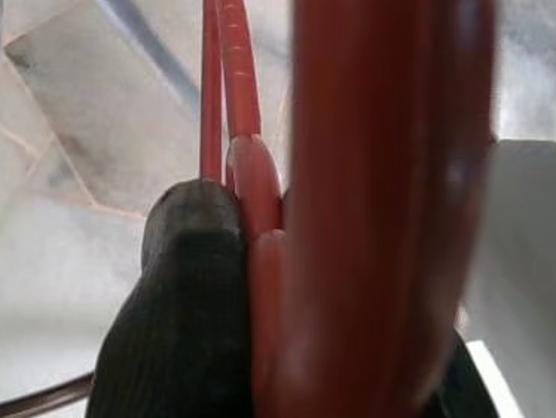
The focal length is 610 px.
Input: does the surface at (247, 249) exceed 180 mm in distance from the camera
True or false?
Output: False.
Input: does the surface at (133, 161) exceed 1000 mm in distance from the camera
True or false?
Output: False.
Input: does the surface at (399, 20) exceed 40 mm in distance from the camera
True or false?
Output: True.
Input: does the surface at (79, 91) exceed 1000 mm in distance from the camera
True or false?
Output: False.
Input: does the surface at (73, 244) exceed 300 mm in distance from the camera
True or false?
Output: True.
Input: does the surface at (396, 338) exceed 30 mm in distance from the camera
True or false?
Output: True.
